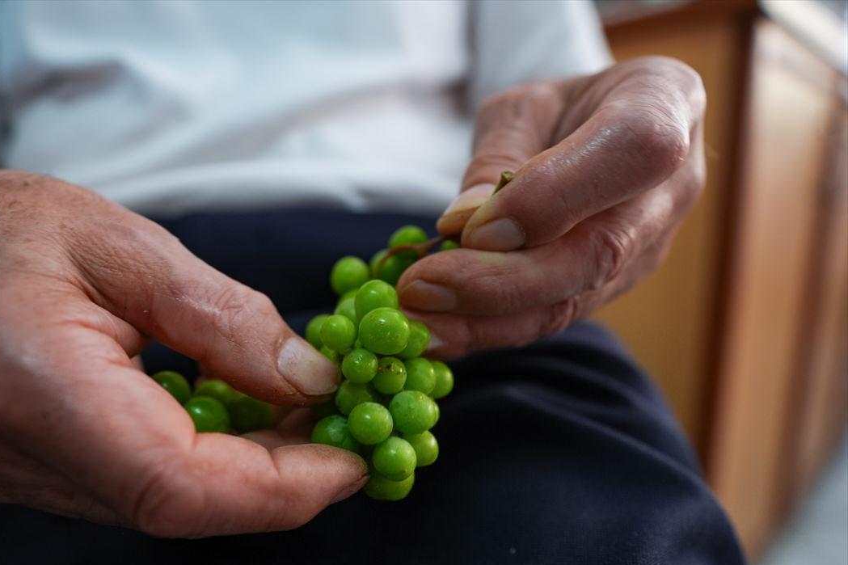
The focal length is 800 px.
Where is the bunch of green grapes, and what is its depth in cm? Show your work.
Position in the image: (379, 369)
Endpoints: (389, 499), (391, 236)
Span in pixels = √((391 - 389)² + (499 - 236)²) = 263 px
Physical span ≈ 9.0 cm
Distance = focal length × physical span / span in pixels = 800 × 9.0 / 263 = 27.4 cm
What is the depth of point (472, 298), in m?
0.288
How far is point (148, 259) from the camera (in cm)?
26.4
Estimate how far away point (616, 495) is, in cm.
31.1
